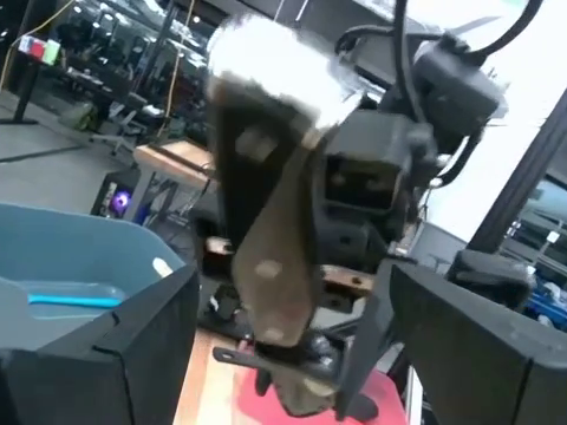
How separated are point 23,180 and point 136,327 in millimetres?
3422

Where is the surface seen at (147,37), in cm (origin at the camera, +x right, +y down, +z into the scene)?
(-144.8, -185.8, 398.8)

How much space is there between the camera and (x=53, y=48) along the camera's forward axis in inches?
142.28

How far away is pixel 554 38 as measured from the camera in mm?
2852

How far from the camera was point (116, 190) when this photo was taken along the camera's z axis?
231.1 cm

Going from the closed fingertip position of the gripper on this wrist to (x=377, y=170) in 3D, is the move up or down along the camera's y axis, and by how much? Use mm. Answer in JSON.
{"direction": "up", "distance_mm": 40}

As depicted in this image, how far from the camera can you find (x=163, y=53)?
403.5cm

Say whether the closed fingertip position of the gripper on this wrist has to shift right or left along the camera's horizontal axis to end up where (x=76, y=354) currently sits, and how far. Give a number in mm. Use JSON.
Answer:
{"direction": "left", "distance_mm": 37}

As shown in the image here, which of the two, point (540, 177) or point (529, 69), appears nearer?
point (540, 177)

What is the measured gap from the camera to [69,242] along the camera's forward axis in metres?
0.55

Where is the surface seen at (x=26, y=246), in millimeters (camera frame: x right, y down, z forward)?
(-357, 47, 511)

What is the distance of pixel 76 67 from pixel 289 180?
4.46 meters

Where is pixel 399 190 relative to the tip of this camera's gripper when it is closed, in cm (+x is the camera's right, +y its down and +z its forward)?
(5.3, -3.1, 8.3)

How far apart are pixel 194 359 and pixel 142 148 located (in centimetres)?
148.9

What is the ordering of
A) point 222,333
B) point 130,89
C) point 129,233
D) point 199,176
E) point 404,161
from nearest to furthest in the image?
point 404,161, point 129,233, point 222,333, point 199,176, point 130,89

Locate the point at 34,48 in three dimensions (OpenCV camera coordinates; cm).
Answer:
(-241.3, -158.8, 358.4)

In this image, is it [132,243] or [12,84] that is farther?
[12,84]

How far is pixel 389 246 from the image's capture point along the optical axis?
8.07 inches

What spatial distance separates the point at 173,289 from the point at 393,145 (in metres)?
0.14

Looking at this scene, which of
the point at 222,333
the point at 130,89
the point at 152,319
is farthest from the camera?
the point at 130,89

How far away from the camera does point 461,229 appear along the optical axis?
290.6 cm

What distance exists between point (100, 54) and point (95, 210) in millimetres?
2279

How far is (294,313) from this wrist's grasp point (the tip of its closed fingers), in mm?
31

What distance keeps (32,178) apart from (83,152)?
53.60 inches

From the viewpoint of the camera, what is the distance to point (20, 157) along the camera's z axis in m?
3.22

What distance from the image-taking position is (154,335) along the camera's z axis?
0.233ft

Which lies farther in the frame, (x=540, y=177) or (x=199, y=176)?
(x=199, y=176)
